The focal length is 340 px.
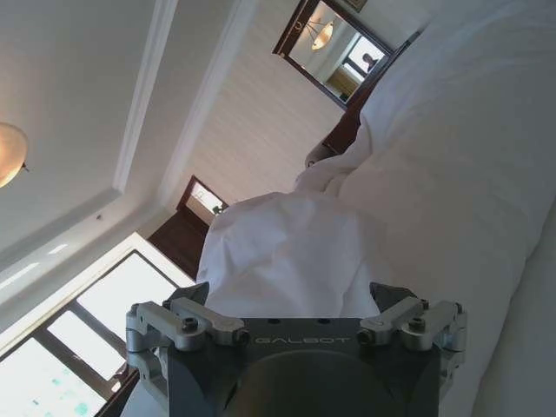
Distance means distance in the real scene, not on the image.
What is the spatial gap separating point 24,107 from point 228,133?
2333mm

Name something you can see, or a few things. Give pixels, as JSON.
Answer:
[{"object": "window", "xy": [79, 348]}]

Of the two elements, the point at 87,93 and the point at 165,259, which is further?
the point at 165,259

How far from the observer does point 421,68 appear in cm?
56.3

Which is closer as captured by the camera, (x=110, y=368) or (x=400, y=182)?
(x=400, y=182)

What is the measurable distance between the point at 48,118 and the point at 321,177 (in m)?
2.767

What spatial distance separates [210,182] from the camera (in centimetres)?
497.9

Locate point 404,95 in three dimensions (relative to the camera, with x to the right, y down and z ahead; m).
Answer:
(0.223, -0.196, 0.577)

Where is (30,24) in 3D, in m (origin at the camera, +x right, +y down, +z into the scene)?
(-1.420, -1.091, 1.977)

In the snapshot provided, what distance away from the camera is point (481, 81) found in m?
0.430

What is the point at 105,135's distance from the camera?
11.130 ft

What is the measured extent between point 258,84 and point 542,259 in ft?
12.473

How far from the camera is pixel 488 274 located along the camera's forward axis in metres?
0.302

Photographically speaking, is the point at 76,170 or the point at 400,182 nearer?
the point at 400,182

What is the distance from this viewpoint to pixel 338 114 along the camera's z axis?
356.5 centimetres

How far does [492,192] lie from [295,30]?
3376mm

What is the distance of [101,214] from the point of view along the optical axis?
4309 millimetres

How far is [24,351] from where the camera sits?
432.8cm
